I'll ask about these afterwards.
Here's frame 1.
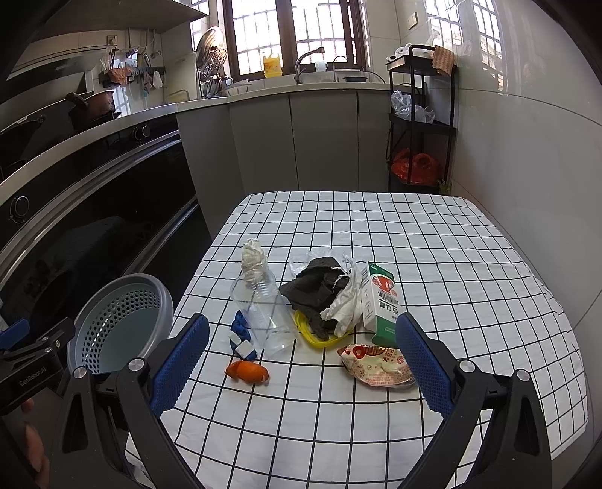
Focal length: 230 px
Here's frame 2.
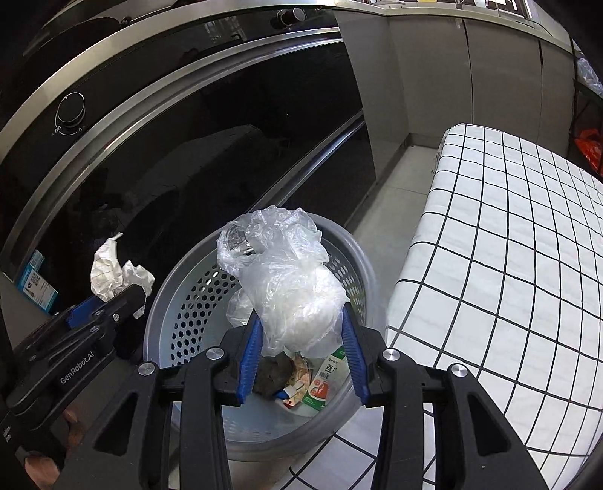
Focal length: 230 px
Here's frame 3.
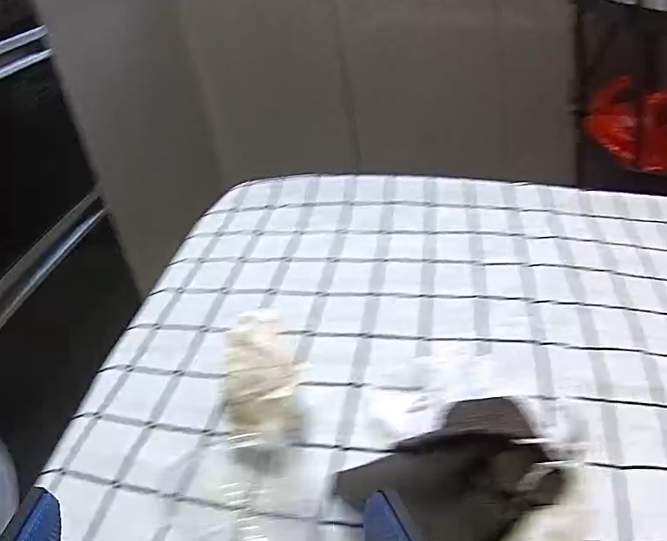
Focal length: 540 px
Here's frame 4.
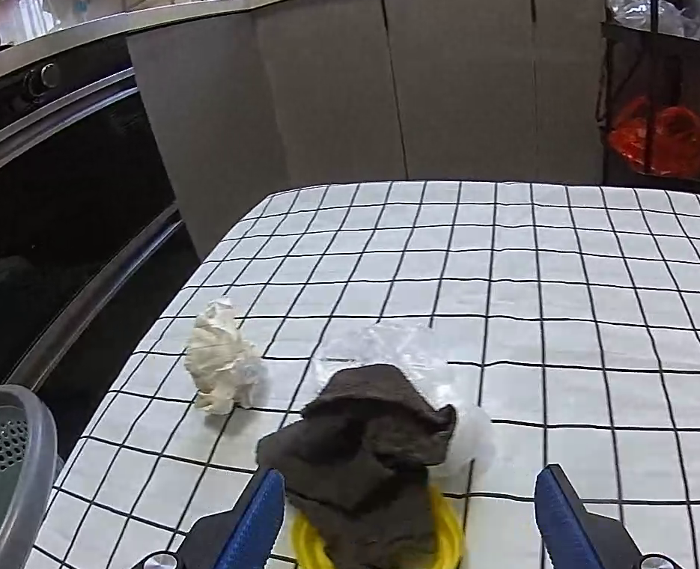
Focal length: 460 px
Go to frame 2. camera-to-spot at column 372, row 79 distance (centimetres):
60.6
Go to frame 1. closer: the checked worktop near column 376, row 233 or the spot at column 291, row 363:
spot at column 291, row 363
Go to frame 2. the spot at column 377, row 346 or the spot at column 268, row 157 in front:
spot at column 377, row 346
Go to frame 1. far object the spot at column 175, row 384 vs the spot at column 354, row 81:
spot at column 354, row 81
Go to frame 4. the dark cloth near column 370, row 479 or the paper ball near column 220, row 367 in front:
dark cloth
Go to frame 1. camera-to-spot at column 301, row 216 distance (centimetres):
53.2
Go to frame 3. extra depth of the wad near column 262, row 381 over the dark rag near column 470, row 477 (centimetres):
7.0
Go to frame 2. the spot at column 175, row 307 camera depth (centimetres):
26.8
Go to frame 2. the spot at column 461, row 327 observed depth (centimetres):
14.8
